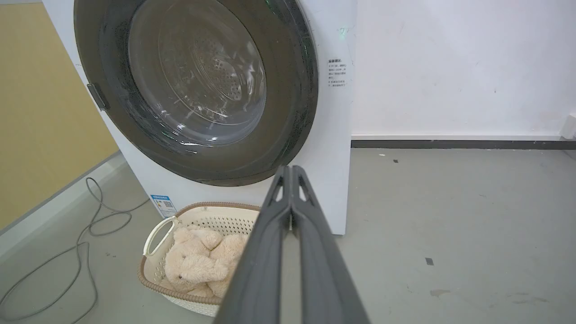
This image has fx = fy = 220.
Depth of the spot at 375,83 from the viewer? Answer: It's 85.8 cm away.
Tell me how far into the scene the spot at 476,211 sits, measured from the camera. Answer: 67.1 cm.
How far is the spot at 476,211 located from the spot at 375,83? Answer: Close to 55.6 cm.
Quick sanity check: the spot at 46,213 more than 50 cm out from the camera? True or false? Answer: True
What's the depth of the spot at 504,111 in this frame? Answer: That's 83.4 cm.
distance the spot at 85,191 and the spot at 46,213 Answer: I get 17.1 cm.
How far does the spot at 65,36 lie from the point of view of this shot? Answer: It's roughly 44.0 cm from the lens.
